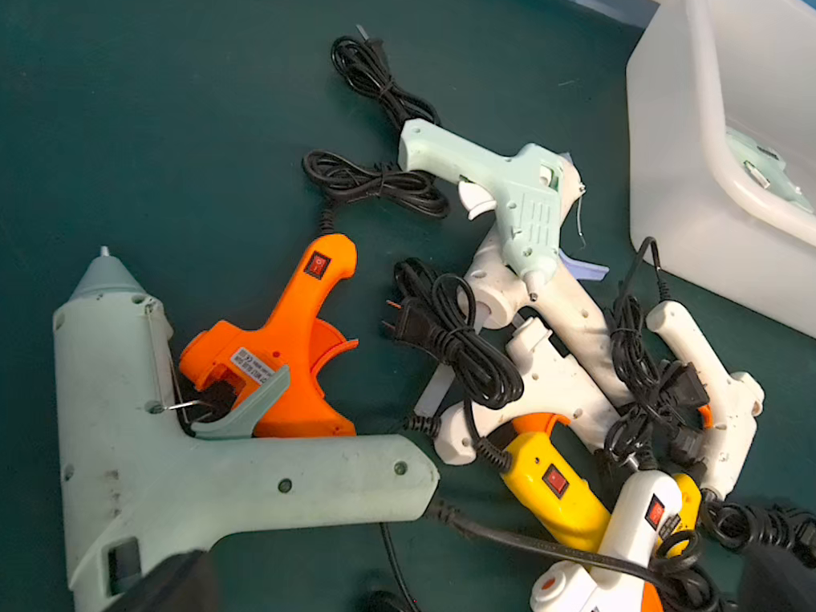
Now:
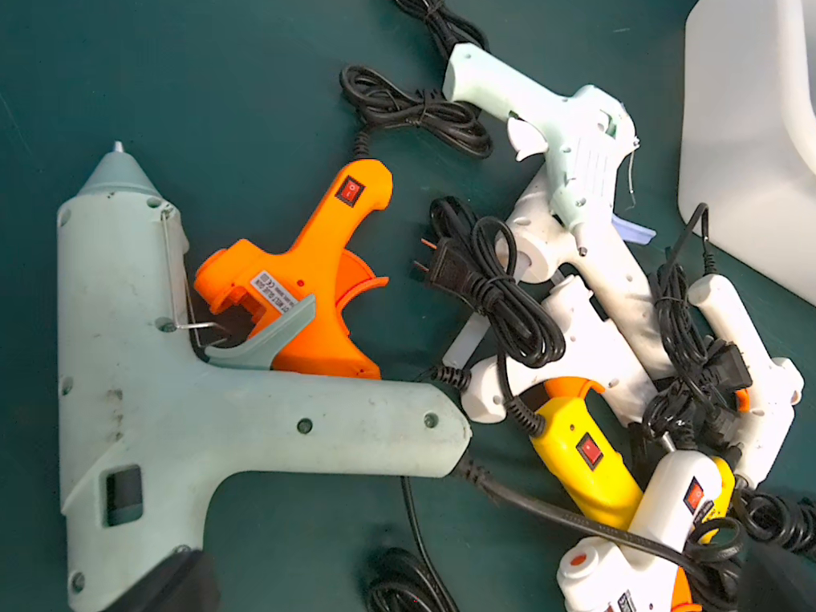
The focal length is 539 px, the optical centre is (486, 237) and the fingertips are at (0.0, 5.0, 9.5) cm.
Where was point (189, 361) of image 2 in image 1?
[177, 438]
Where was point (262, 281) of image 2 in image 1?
[241, 356]
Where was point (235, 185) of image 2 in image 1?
[212, 271]
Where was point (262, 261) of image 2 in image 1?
[240, 339]
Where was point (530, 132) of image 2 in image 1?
[480, 192]
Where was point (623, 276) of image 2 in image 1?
[579, 313]
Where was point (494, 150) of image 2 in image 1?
[450, 211]
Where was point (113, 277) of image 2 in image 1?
[105, 370]
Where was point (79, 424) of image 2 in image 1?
[81, 506]
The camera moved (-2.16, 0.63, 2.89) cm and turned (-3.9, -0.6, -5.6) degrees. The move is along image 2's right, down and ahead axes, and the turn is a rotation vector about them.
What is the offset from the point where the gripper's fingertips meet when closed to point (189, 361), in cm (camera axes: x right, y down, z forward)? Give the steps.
In image 1: (177, 438)
Lens distortion: small
With the camera's turn undone = (177, 438) rotated by (3.9, 0.6, 5.6) degrees = (175, 366)
Parallax in x = 175 − 189 = -14 px
Pixels from centre = 175 − 486 = -311 px
Depth = (focal length × move right − pixels from centre × move ahead) ÷ parallax = (539 × (-2.16) − (-311) × 2.89) ÷ (-14) = (-1164.24 − (-898.79)) ÷ (-14) = -265.45 ÷ (-14) = 19.0 cm
Right of the camera ≈ -10.4 cm
Down from the camera ≈ 4.1 cm
Offset = (right, down, depth) − fingertips = (-10.4, 4.1, 19.0) − (0.0, 5.0, 9.5) = (-10.4, -0.9, 9.5) cm
If I closed now, would that point be between the fingertips? no
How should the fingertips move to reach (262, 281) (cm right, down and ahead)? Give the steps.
In image 1: (241, 356)
Lens distortion: small
With the camera's turn undone = (241, 356) rotated by (3.9, 0.6, 5.6) degrees = (242, 294)
Parallax in x = 242 − 262 = -20 px
Pixels from centre = 242 − 486 = -244 px
Depth = (focal length × move right − pixels from centre × move ahead) ÷ parallax = (539 × (-2.16) − (-244) × 2.89) ÷ (-20) = (-1164.24 − (-705.16)) ÷ (-20) = -459.08 ÷ (-20) = 23.0 cm
Right of the camera ≈ -9.5 cm
Down from the camera ≈ 1.7 cm
Offset = (right, down, depth) − fingertips = (-9.5, 1.7, 23.0) − (0.0, 5.0, 9.5) = (-9.5, -3.3, 13.5) cm
If I closed now, would that point be between the fingertips? no
